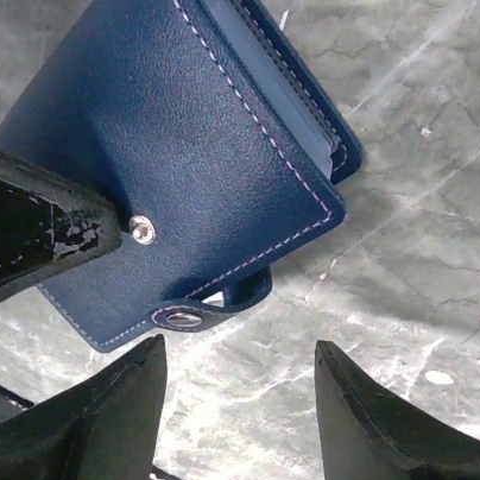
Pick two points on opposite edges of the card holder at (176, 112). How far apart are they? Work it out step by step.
Real size ≈ 8.1 cm
Edges: (69, 32), (262, 299)
Size in pixels = √((262 - 69)² + (299 - 32)²) = 329 px
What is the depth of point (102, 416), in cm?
8.9
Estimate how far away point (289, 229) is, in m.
0.120
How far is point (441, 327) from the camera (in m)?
0.158
